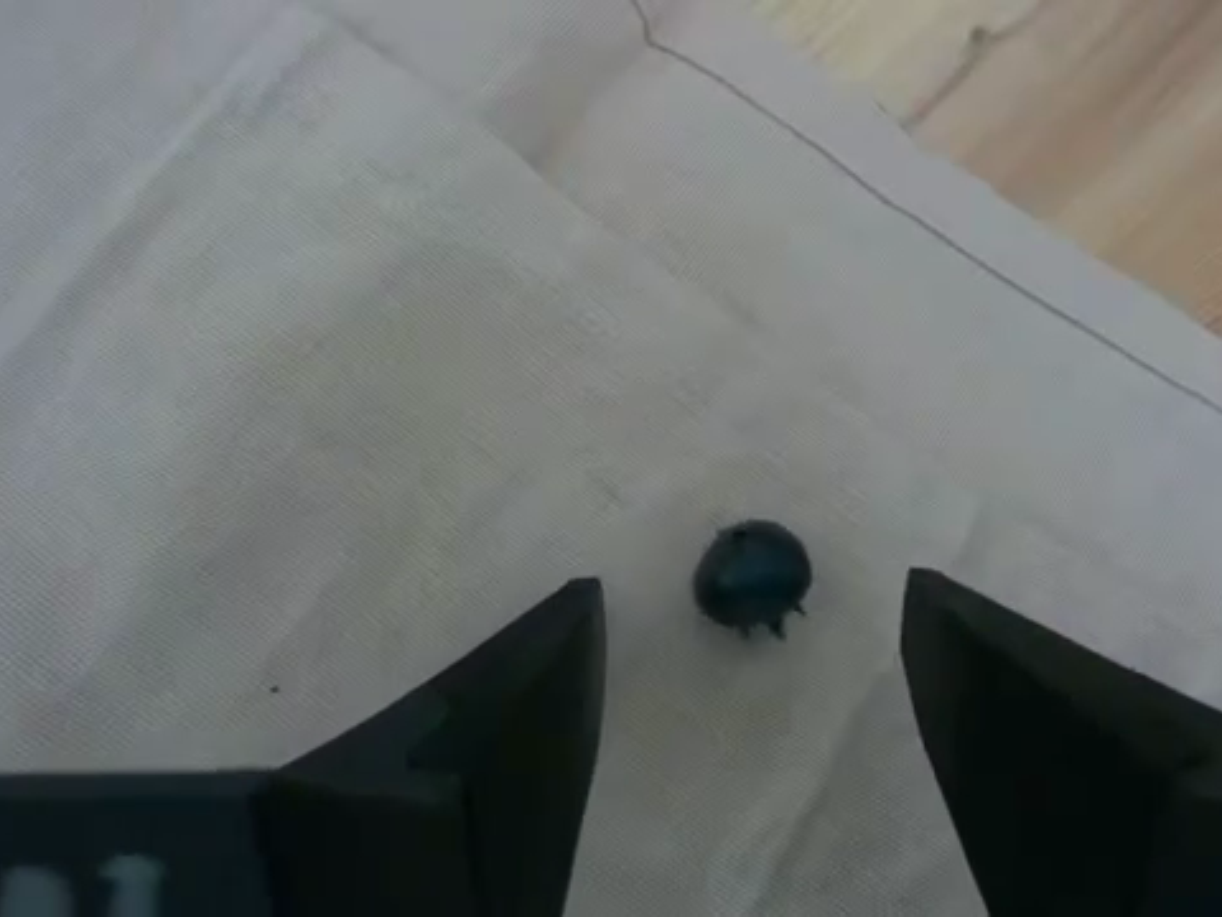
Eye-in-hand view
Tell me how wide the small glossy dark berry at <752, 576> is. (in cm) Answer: About 1.4 cm
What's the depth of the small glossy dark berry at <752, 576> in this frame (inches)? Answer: About 4.3 in
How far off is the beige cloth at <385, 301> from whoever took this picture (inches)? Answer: About 4.4 in
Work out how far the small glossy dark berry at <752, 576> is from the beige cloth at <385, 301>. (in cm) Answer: About 6.1 cm
